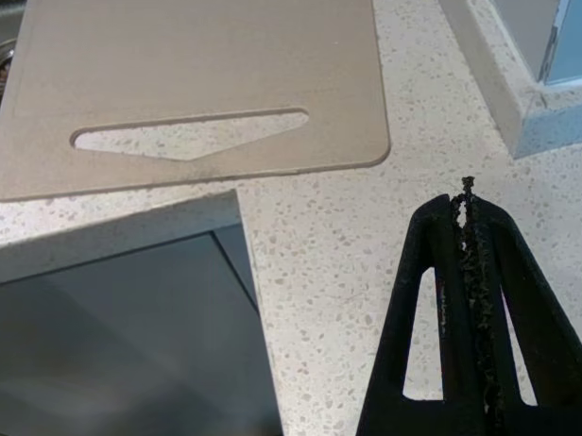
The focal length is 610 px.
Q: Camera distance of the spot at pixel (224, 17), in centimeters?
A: about 39.4 cm
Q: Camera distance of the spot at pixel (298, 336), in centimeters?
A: about 28.4 cm
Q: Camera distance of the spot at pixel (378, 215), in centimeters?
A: about 30.6 cm
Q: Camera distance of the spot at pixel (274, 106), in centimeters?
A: about 34.8 cm
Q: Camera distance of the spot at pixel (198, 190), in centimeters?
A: about 33.4 cm
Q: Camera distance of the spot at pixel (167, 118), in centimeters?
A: about 35.3 cm
